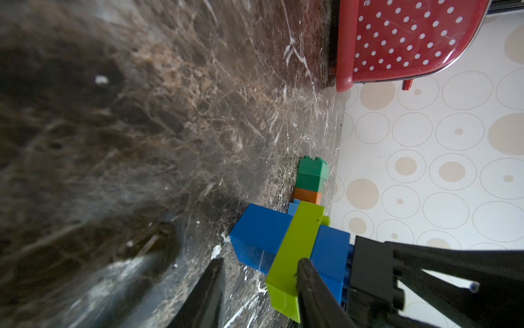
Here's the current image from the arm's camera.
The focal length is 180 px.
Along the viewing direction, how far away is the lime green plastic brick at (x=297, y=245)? Estimated at 11.6 centimeters.
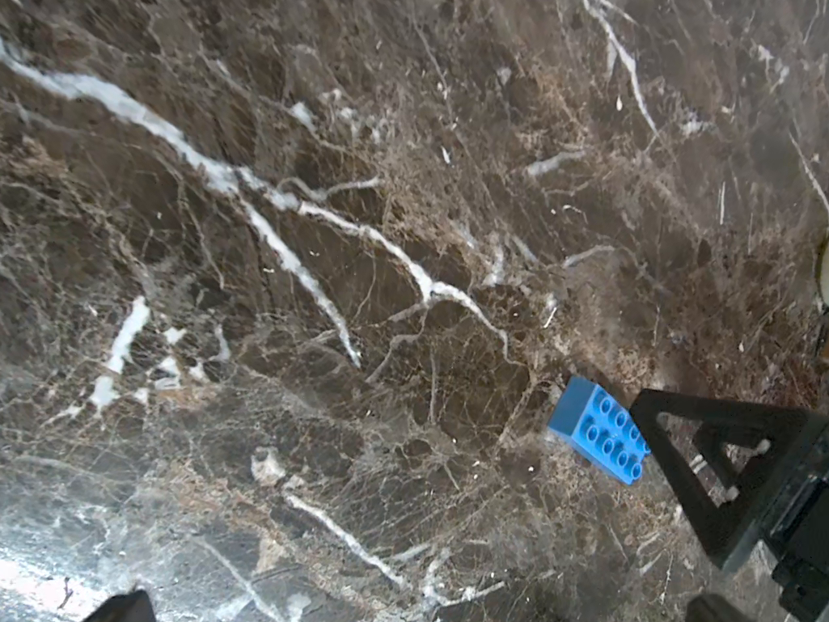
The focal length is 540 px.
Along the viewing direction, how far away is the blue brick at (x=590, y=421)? Estimated at 30.0 centimeters.
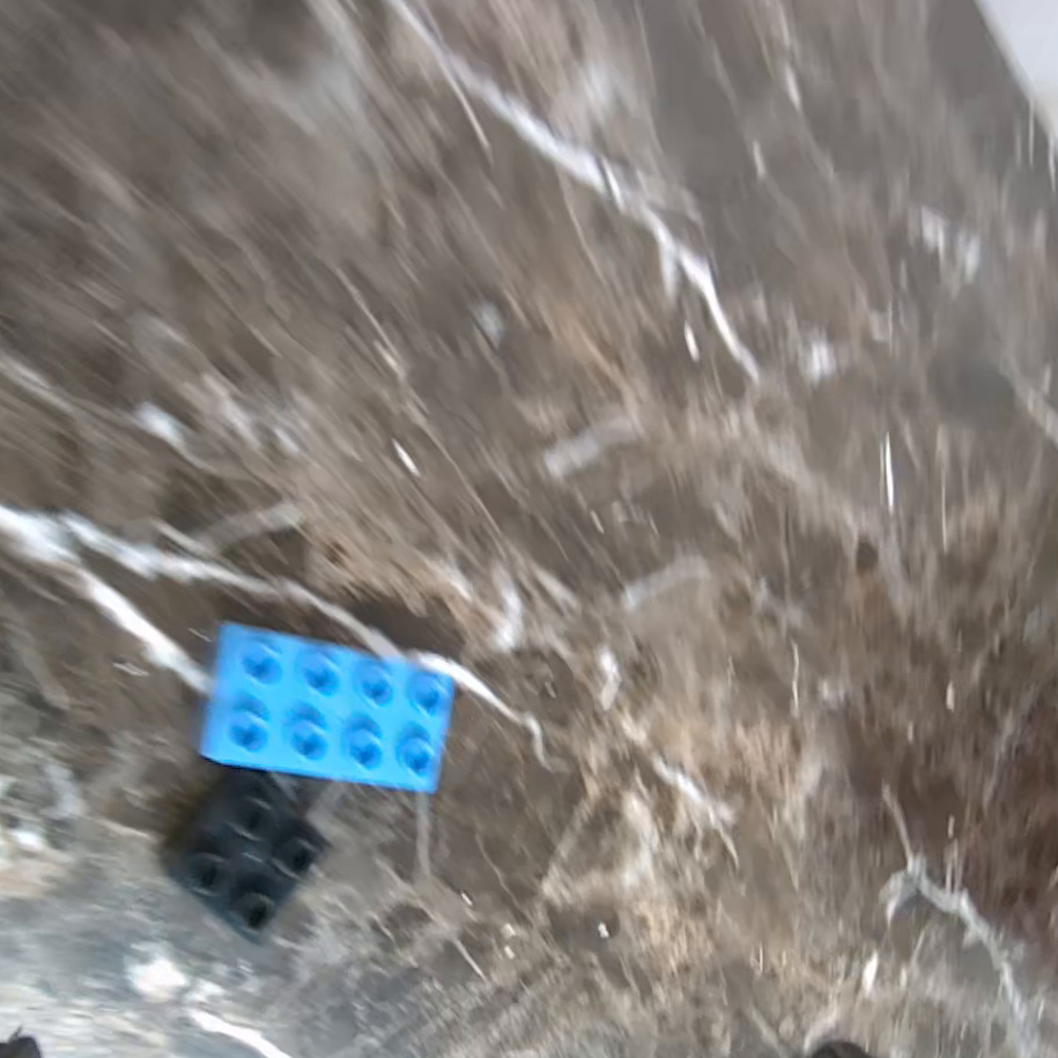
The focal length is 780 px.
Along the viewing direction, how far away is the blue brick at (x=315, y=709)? Estimated at 20.2 centimeters.
